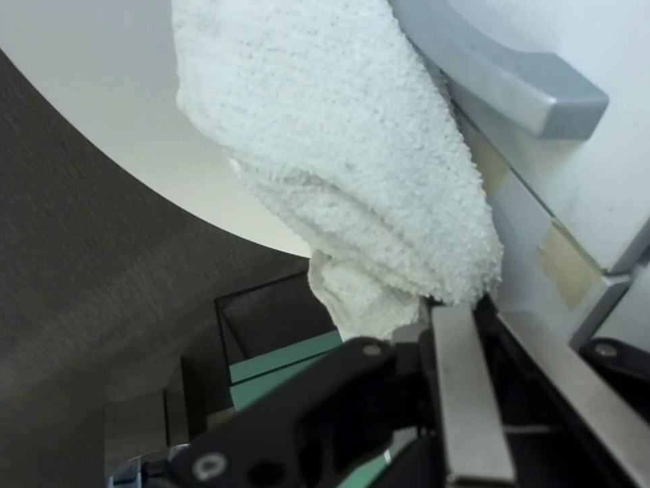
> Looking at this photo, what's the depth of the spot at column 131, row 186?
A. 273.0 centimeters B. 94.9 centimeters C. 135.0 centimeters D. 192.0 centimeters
C.
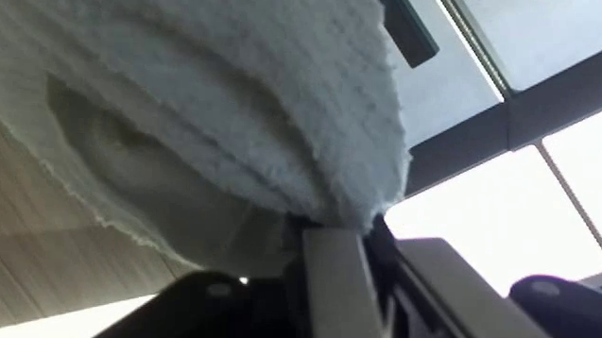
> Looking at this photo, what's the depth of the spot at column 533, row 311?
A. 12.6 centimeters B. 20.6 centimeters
A.
